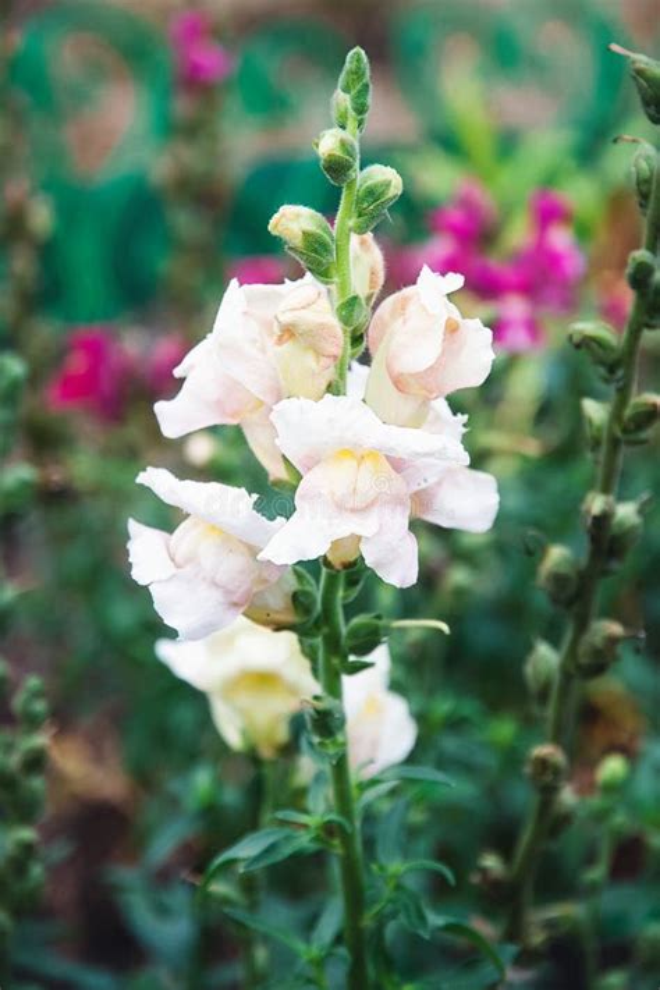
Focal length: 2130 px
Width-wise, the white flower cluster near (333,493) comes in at 64 mm.
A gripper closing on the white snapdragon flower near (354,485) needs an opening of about 36 mm.
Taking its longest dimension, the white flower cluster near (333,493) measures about 101 mm.
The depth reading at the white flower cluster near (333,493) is 397 mm.
